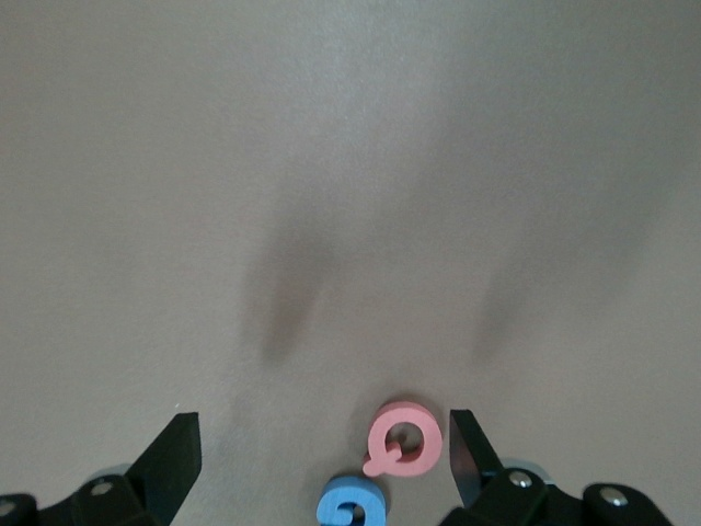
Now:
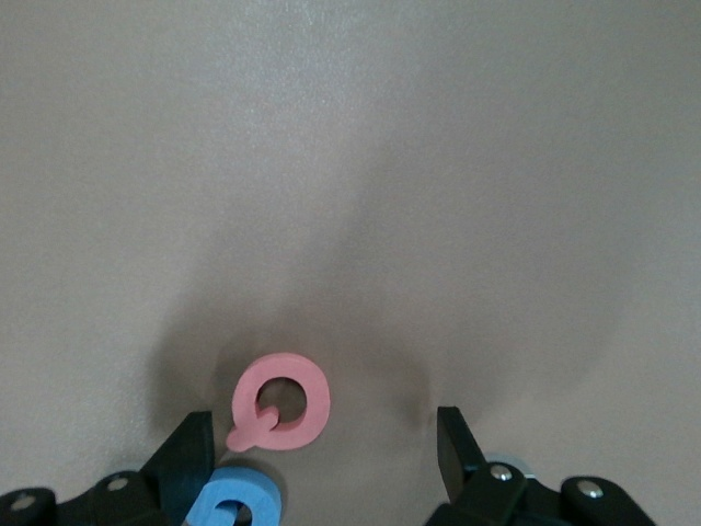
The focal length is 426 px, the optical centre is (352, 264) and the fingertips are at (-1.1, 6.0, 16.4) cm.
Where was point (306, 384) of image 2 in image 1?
[423, 427]
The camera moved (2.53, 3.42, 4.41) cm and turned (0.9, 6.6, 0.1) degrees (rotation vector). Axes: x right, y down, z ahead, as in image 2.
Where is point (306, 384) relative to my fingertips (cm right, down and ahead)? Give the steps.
In image 1: (423, 427)
Lens distortion: small
With the camera's turn undone = (423, 427) rotated by (-0.9, -6.6, -0.1) degrees = (374, 433)
Disparity in x = 374 − 306 = 68 px
Pixels from centre = 374 − 352 = 22 px
Depth = (focal length × move right − pixels from centre × move ahead) ÷ disparity = (426 × 2.53 − 22 × 4.41) ÷ 68 = (1077.78 − 97.02) ÷ 68 = 980.76 ÷ 68 = 14.4 cm
Right of the camera = (x − centre x) × depth ÷ focal length = (306 − 352) × 14.4 ÷ 426 = -1.6 cm
Down from the camera = (y − centre y) × depth ÷ focal length = (384 − 264) × 14.4 ÷ 426 = 4.1 cm
Offset = (right, down, depth) − fingertips = (-1.6, 4.1, 14.4) − (-1.1, 6.0, 16.4) = (-0.5, -1.9, -2.0) cm
If I closed now, would that point be between the fingertips? no
